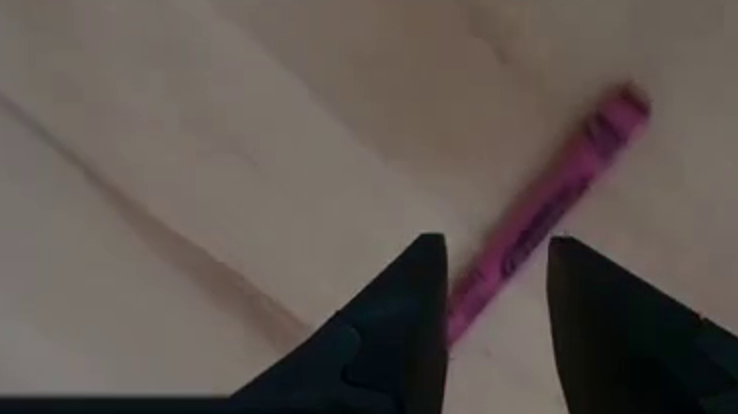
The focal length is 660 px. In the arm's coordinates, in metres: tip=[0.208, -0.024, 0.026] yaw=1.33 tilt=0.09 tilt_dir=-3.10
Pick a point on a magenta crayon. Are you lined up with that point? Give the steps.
Magenta crayon: pixel (621, 119)
Where the gripper would land: (492, 183)
Error right in the image ≈ 0.027 m
Error up in the image ≈ 0.015 m
Image right, in the arm's axes = (cos(yaw), sin(yaw)) = (cos(1.33), sin(1.33)) = (0.238, 0.971)
Image up, in the arm's axes = (-sin(yaw), cos(yaw)) = (-0.971, 0.238)
Move = error right × image right + error up × image up = 0.027 × (0.238, 0.971) + 0.015 × (-0.971, 0.238) = (-0.008, 0.030) m
New position = tip + move = (0.208, -0.024) + (-0.008, 0.030) = (0.200, 0.006) m
Length of the move = √((-0.008)² + 0.030²) = 0.031 m
Lined up (within 0.02 m)? 0.031 ≥ 0.02, so no
